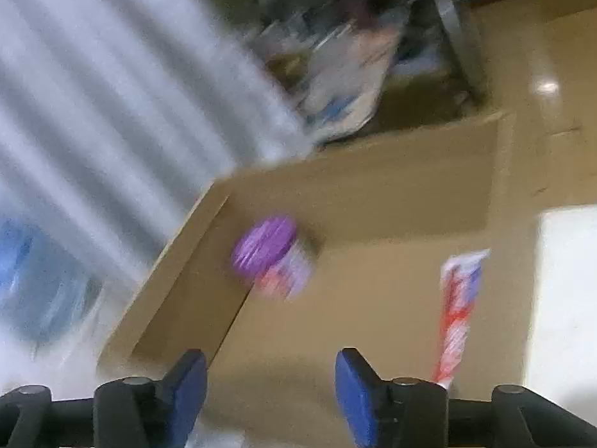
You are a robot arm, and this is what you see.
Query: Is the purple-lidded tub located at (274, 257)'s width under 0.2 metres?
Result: yes
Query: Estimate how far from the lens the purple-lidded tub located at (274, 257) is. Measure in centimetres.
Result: 44.2 centimetres
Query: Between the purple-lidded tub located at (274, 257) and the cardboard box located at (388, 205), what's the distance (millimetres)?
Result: 115 millimetres
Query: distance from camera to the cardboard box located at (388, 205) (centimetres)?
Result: 41.0 centimetres
